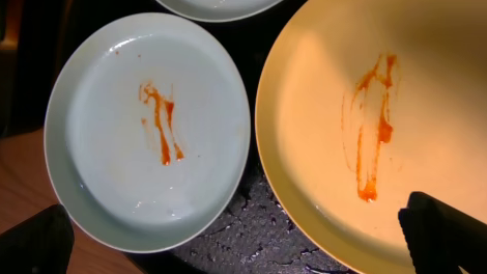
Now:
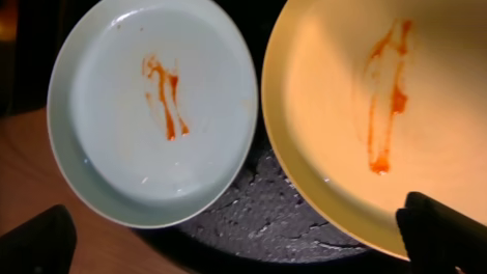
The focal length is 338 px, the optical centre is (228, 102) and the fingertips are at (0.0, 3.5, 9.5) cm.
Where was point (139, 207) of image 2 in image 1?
[133, 231]
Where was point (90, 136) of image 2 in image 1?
[86, 158]
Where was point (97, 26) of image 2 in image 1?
[96, 52]
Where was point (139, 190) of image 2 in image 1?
[133, 214]
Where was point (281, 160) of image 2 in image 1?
[273, 186]
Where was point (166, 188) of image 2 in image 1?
[160, 212]
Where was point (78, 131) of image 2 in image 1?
[74, 153]
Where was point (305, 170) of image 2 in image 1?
[296, 197]
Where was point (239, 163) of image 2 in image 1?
[232, 189]
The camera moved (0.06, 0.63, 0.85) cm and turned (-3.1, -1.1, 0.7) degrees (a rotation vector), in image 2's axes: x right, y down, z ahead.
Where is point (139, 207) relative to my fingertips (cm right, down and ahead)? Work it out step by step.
Same point in image 1: (133, 231)
Lens distortion: small
Without the rotation = (133, 231) rotated by (3.1, 1.1, -0.7) degrees = (143, 211)
Disparity in x = 143 - 139 = 4 px, too small to triangulate
Depth by eye ≈ 26.8 cm
Right of the camera = (x - centre x) * depth / focal length = (139 - 228) * 26.8 / 338 = -7.1 cm
Down from the camera = (y - centre y) * depth / focal length = (207 - 102) * 26.8 / 338 = 8.3 cm
From the fingertips = (right, down, depth) - fingertips = (-7.1, 8.3, 26.8) - (0.0, 3.5, 9.5) = (-7.1, 4.8, 17.3) cm
If I closed now, would that point be between the fingertips? no
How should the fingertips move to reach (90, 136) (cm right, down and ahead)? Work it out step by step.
Same point in image 1: (86, 158)
Lens distortion: small
Without the rotation = (86, 158) rotated by (3.1, 1.1, -0.7) degrees = (95, 141)
Disparity in x = 95 - 90 = 5 px, too small to triangulate
Depth by eye ≈ 29.4 cm
Right of the camera = (x - centre x) * depth / focal length = (90 - 228) * 29.4 / 338 = -12.0 cm
Down from the camera = (y - centre y) * depth / focal length = (136 - 102) * 29.4 / 338 = 3.0 cm
From the fingertips = (right, down, depth) - fingertips = (-12.0, 3.0, 29.4) - (0.0, 3.5, 9.5) = (-12.0, -0.5, 19.9) cm
If I closed now, would that point be between the fingertips? no
